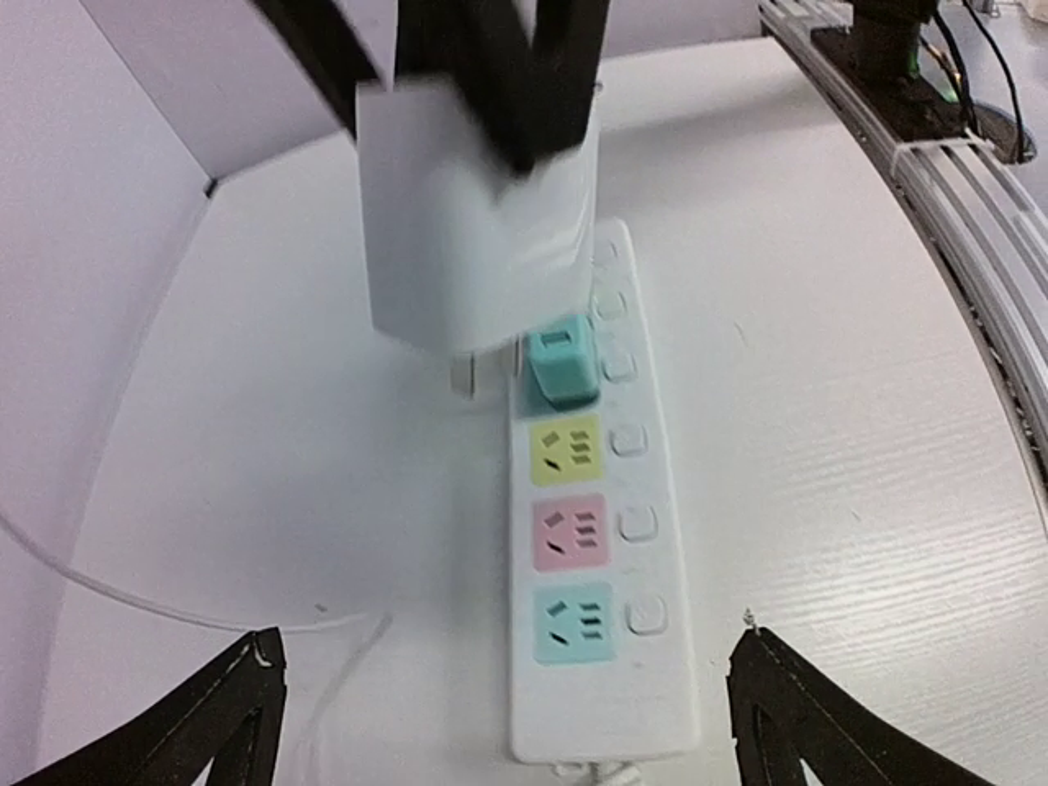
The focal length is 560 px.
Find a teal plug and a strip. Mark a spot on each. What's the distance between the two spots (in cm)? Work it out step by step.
Teal plug: at (562, 361), depth ≈ 24.4 cm
Strip: at (637, 721), depth ≈ 19.1 cm
Offset in the image plane ≈ 14.7 cm
Depth offset = 24.4 - 19.1 = 5.3 cm
Distance = √(offset in the image plane² + depth offset²) = √(14.7² + 5.3²) = 15.6 cm
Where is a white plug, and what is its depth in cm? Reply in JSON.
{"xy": [475, 230], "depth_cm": 8.0}
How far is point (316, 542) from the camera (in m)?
0.32
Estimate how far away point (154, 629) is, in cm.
31.5
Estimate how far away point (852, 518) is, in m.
0.23
